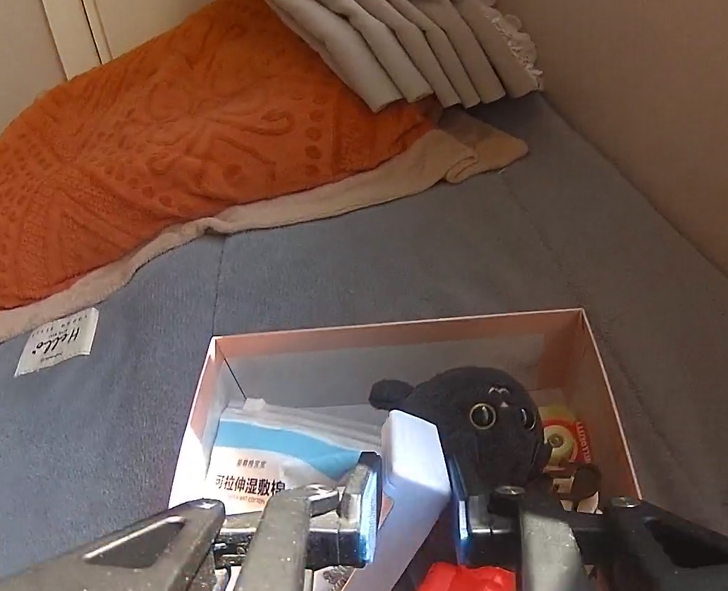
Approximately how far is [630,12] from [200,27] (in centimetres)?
50.3

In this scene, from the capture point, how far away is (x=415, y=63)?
0.460 m

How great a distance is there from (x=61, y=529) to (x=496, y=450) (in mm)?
286

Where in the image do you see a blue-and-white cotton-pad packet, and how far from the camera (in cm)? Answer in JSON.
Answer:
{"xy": [278, 456], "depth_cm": 21.4}

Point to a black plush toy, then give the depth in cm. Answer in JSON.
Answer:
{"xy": [482, 420], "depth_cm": 19.6}

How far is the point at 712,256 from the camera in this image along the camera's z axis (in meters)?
0.332

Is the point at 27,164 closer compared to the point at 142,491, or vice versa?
the point at 142,491

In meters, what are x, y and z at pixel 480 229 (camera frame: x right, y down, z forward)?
(0.092, -0.053, 0.410)

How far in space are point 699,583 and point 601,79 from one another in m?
0.455

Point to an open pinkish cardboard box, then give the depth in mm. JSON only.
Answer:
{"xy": [405, 326], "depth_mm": 260}

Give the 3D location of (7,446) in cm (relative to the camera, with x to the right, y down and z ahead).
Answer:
(-29.4, 11.4, 34.4)

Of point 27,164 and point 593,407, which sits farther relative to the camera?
point 27,164

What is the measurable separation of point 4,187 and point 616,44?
67.0 centimetres

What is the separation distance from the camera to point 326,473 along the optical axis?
8.24 inches

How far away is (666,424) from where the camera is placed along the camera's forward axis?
0.837 ft

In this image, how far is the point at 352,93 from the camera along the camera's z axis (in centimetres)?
47.6

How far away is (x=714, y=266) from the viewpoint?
32.6cm

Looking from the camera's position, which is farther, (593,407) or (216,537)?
(593,407)

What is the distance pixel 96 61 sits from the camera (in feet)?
2.181

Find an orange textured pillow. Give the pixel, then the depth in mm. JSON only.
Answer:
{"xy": [179, 161], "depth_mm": 478}

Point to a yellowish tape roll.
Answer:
[559,436]

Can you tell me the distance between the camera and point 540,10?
0.461 metres

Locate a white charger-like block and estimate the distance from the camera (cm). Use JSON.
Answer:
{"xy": [416, 485], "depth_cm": 11.6}
